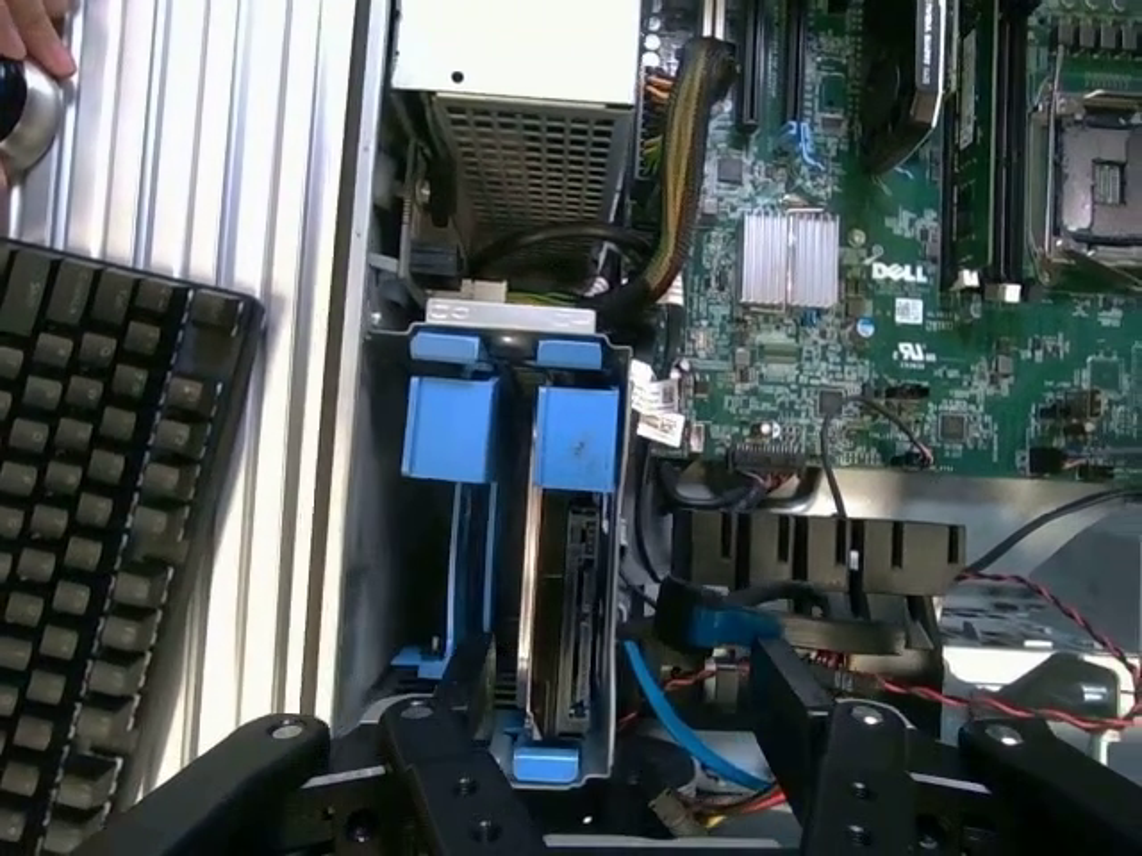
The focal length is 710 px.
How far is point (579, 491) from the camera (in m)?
0.189
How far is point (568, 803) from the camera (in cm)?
19.0
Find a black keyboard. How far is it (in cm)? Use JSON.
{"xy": [125, 364], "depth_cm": 30.3}
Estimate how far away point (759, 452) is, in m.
0.320
